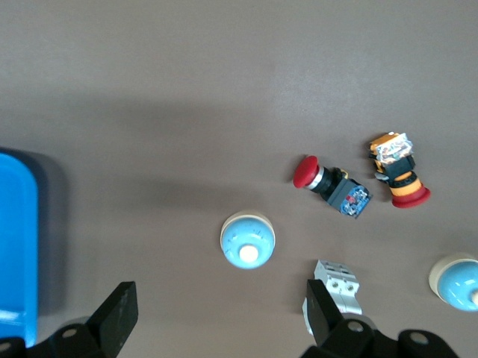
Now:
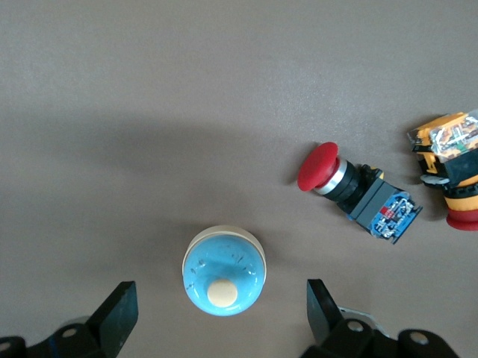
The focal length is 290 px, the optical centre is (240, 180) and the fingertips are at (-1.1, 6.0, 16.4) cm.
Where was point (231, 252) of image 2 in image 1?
[252, 228]
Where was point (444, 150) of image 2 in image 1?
[384, 158]
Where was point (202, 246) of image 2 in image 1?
[234, 225]
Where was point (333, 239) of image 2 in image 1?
[318, 217]
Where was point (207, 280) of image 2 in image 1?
[239, 246]
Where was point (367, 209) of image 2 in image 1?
[338, 198]
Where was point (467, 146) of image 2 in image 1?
[399, 156]
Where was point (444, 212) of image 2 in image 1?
[390, 196]
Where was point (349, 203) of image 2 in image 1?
[326, 194]
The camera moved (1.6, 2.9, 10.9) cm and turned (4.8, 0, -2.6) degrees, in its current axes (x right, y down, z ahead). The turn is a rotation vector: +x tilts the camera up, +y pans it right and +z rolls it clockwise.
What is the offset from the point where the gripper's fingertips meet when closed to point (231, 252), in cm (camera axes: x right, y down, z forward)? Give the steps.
Same point in image 1: (252, 228)
Lens distortion: small
Corrected for the turn = (252, 228) rotated by (-4.8, 0, 2.6) degrees = (249, 254)
Parallax in x = 249 - 231 = 18 px
Pixels from centre = 249 - 240 = 9 px
Depth = (focal length × move right - pixels from centre × move ahead) / parallax = (290 × 1.6 - 9 × 10.9) / 18 = (464 - 98.1) / 18 = 365.9 / 18 = 20.3 cm
Right of the camera = (x - centre x) × depth / focal length = (231 - 240) × 20.3 / 290 = -0.6 cm
Down from the camera = (y - centre y) × depth / focal length = (252 - 180) × 20.3 / 290 = 5.0 cm
From the fingertips = (right, down, depth) - fingertips = (-0.6, 5.0, 20.3) - (-1.1, 6.0, 16.4) = (0.5, -1.0, 3.9) cm
Between the fingers? no
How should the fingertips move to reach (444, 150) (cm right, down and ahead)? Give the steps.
Same point in image 1: (384, 158)
Lens distortion: small
Corrected for the turn = (384, 158) rotated by (-4.8, 0, 2.6) degrees = (384, 189)
Parallax in x = 384 - 444 = -60 px
Pixels from centre = 384 - 240 = 144 px
Depth = (focal length × move right - pixels from centre × move ahead) / parallax = (290 × 1.6 - 144 × 10.9) / (-60) = (464 - 1569.6) / (-60) = -1105.6 / (-60) = 18.4 cm
Right of the camera = (x - centre x) × depth / focal length = (444 - 240) × 18.4 / 290 = 12.9 cm
Down from the camera = (y - centre y) × depth / focal length = (150 - 180) × 18.4 / 290 = -1.9 cm
From the fingertips = (right, down, depth) - fingertips = (12.9, -1.9, 18.4) - (-1.1, 6.0, 16.4) = (14.0, -7.9, 2.0) cm
Between the fingers? no
